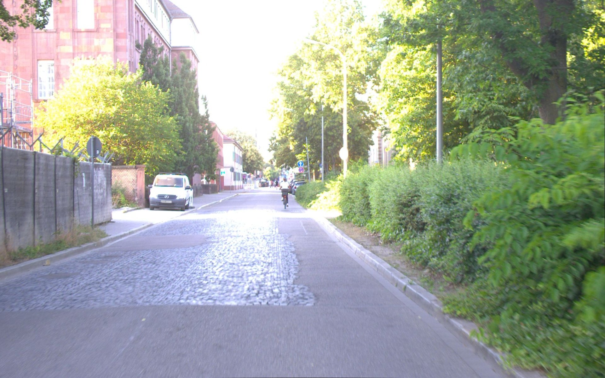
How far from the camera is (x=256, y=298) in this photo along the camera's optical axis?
14.9 m

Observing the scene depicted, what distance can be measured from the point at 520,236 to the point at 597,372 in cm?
212

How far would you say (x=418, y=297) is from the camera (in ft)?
46.1

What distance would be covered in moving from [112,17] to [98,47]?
217cm

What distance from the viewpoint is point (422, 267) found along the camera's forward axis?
18.3 meters

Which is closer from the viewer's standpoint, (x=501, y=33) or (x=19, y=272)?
(x=19, y=272)

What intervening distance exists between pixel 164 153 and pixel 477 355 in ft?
166

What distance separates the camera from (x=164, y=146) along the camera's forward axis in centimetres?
5946

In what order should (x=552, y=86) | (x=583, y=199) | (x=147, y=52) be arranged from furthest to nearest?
(x=147, y=52), (x=552, y=86), (x=583, y=199)

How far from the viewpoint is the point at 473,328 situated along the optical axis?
414 inches

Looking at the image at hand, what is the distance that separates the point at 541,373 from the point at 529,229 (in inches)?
74.9

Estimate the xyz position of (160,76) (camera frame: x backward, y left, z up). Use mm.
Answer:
(-74448, 9619, 7447)

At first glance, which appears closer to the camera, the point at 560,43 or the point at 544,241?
the point at 544,241

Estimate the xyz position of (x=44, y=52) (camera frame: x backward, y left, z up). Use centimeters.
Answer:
(-7037, 1669, 857)

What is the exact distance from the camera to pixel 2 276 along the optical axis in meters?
18.6

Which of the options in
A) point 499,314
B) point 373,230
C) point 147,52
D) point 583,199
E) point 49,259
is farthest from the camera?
point 147,52

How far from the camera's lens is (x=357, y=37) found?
230 ft

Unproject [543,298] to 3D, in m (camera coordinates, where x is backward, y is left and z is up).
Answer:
(-9.12, -2.05, -0.96)

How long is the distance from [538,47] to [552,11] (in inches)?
84.9

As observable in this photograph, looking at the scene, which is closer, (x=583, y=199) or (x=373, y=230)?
(x=583, y=199)

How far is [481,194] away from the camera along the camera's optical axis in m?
15.5

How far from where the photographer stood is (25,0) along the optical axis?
20.3m

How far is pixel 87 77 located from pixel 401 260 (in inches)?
1623
